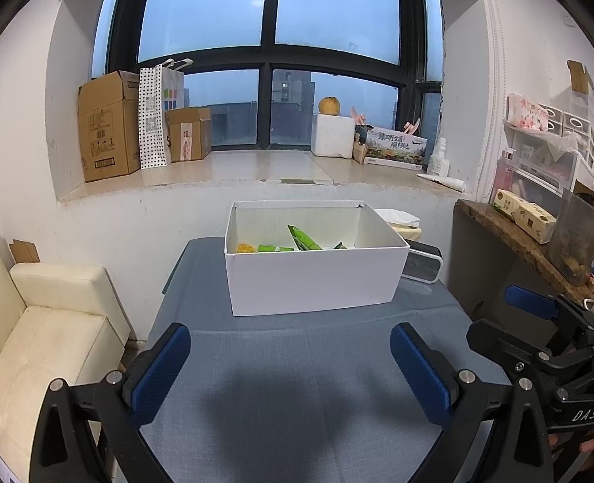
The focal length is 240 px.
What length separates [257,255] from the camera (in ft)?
1.04

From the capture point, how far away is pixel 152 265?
2.199 ft

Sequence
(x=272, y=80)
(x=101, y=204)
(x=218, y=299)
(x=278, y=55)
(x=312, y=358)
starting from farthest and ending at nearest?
(x=272, y=80), (x=278, y=55), (x=101, y=204), (x=218, y=299), (x=312, y=358)

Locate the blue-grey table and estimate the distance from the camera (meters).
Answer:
(297,376), 0.283 meters

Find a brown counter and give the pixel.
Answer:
(522, 237)

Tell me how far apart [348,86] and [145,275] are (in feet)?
3.92

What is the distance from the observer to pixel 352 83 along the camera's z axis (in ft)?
3.27

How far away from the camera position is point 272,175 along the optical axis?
650 mm

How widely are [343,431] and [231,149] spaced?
1111mm

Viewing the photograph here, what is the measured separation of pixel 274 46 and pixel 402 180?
2.643ft

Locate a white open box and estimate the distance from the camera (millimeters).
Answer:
(316, 281), 356 millimeters

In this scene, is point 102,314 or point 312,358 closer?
point 312,358

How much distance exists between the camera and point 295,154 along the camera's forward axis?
988mm

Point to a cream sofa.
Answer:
(39, 336)

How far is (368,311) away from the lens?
0.40 meters

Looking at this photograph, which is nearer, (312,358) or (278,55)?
(312,358)

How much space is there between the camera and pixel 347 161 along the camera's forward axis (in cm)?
91.7

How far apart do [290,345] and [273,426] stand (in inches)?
5.02

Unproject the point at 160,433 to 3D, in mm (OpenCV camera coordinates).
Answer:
(-158, 220, 182)

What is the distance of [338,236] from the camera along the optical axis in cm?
56.0

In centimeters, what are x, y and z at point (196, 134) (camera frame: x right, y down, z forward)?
(-37.2, -40.4, 78.9)
